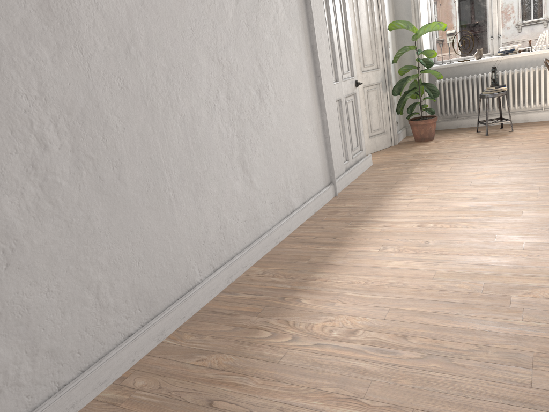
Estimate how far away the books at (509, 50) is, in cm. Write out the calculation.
Edge pixels: (498, 51), (518, 49)
Physical span ≈ 27.9 cm
Span in the image = √((518 − 498)² + (51 − 49)²) = 20 px
Focal length ≈ 480 px
Distance from the camera = focal length × physical span / span in the image = 480 × 27.9 / 20 = 669.6 cm
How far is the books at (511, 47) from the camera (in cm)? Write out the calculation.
Edge pixels: (498, 48), (519, 46)
Physical span ≈ 28.8 cm
Span in the image = √((519 − 498)² + (48 − 46)²) = 21 px
Distance from the camera = focal length × physical span / span in the image = 480 × 28.8 / 21 = 658.3 cm
